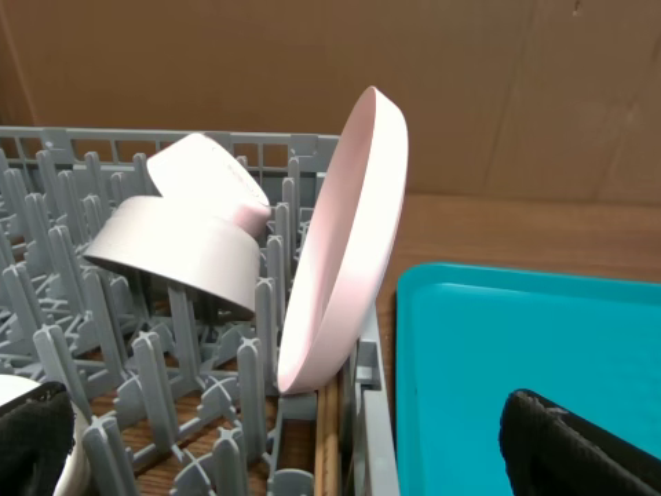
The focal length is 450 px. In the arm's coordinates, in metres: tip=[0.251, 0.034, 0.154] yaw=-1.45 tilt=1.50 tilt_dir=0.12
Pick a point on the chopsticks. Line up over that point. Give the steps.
Chopsticks: pixel (325, 441)
Where the gripper would land: below the image
Gap right in the image: about 0.023 m
Gap up in the image: about 0.088 m
Image right, in the arm's axes = (cos(yaw), sin(yaw)) = (cos(-1.45), sin(-1.45)) = (0.121, -0.993)
Image up, in the arm's axes = (-sin(yaw), cos(yaw)) = (0.993, 0.121)
Move = gap right * image right + gap up * image up = 0.023 * (0.121, -0.993) + 0.088 * (0.993, 0.121) = (0.090, -0.012) m
Target = tip + move = (0.251, 0.034) + (0.090, -0.012) = (0.341, 0.022) m
Length of the move = sqrt(0.090^2 + (-0.012)^2) = 0.091 m
Lined up already (within 0.02 m)? 0.091 >= 0.02, so no
